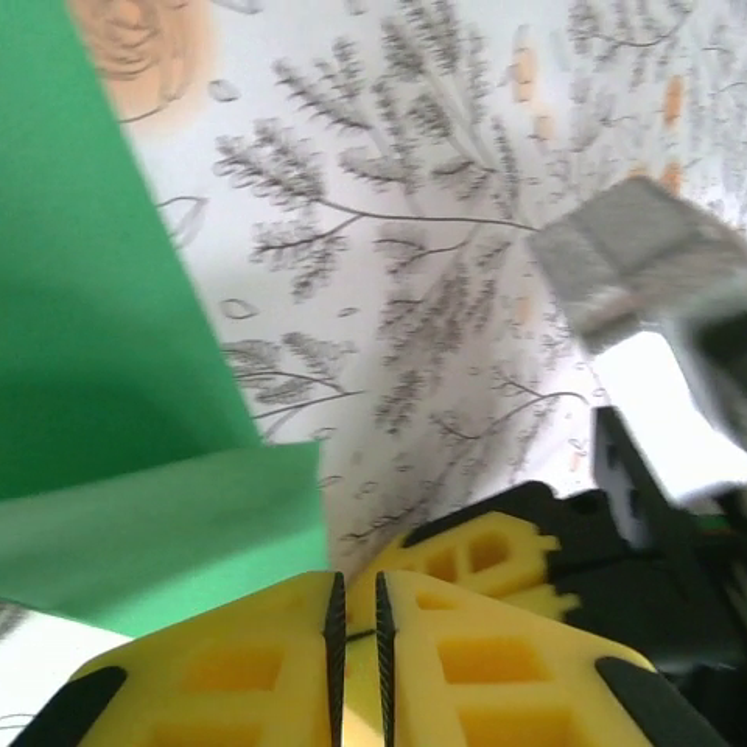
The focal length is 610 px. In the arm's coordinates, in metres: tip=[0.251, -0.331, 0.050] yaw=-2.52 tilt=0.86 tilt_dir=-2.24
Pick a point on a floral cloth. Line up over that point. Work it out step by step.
Floral cloth: pixel (469, 235)
Going straight down, the gripper lands at: (226, 526)
Gap right in the image ~ 0.082 m
Gap up in the image ~ 0.053 m
Image right, in the arm's axes = (cos(yaw), sin(yaw)) = (cos(-2.52), sin(-2.52)) = (-0.813, -0.582)
Image up, in the arm's axes = (-sin(yaw), cos(yaw)) = (0.582, -0.813)
Move = gap right * image right + gap up * image up = 0.082 * (-0.813, -0.582) + 0.053 * (0.582, -0.813) = (-0.036, -0.091) m
Goal = tip + move = (0.251, -0.331) + (-0.036, -0.091) = (0.215, -0.422) m
Length of the move = sqrt((-0.036)**2 + (-0.091)**2) = 0.098 m
Lined up already (within 0.02 m)? 0.098 >= 0.02, so no
